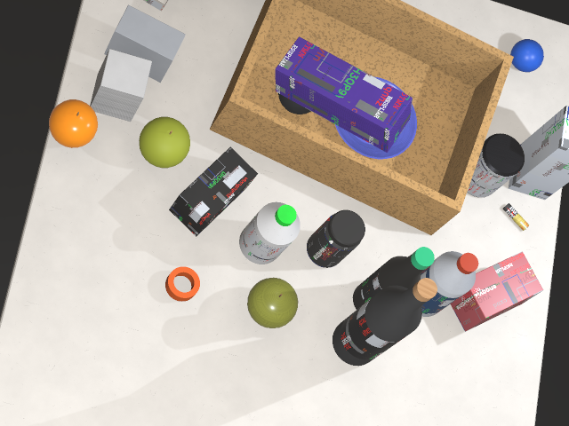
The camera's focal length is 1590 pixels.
**How much larger is the depth of the ball at pixel (x=527, y=55) than that of the surface at (x=4, y=406)? Reply in plain English.**
Along the viewing axis, the ball at pixel (x=527, y=55) lies beyond the surface at (x=4, y=406) by 40cm.

**How much larger is the depth of the surface at (x=551, y=13) than that of the surface at (x=252, y=168)? Reply in plain English.**
Along the viewing axis, the surface at (x=551, y=13) lies beyond the surface at (x=252, y=168) by 127cm.

**How far does the camera sit from the box at pixel (x=120, y=85)? Reply in plain English.**
In camera coordinates, the box at pixel (x=120, y=85) has a depth of 239cm.

